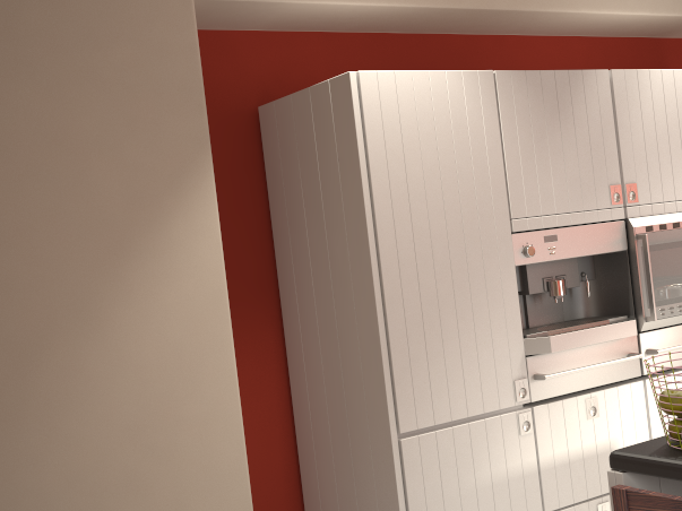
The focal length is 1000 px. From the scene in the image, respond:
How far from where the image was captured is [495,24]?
4.56 m

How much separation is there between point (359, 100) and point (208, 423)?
124 centimetres

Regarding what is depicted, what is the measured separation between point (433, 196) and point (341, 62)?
38.9 inches

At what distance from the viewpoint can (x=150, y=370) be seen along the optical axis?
3368 mm

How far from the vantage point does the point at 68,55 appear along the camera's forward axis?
3275 millimetres

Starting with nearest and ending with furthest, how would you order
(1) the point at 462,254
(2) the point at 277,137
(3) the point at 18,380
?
(3) the point at 18,380 → (1) the point at 462,254 → (2) the point at 277,137

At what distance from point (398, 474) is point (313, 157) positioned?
3.93 ft

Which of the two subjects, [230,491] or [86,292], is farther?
[230,491]

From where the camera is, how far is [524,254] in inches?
152

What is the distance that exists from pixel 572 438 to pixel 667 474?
54.8 inches

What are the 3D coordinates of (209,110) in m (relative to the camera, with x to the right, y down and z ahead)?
(-0.52, -0.58, 4.00)

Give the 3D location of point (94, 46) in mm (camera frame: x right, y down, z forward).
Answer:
(-815, -690, 3323)

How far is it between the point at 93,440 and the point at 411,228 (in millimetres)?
1304

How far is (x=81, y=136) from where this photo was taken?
329 centimetres

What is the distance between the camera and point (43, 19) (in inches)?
128

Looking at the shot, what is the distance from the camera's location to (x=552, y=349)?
3.82m

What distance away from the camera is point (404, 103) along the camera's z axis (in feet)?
11.8

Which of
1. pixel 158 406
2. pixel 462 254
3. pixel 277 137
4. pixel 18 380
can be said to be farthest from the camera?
pixel 277 137

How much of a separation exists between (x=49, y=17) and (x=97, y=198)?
0.60 m

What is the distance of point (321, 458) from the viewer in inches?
155

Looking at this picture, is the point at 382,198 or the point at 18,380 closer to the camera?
the point at 18,380

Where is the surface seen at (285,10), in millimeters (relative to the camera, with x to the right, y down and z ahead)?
(-212, -938, 3847)

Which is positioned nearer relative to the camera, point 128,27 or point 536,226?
point 128,27
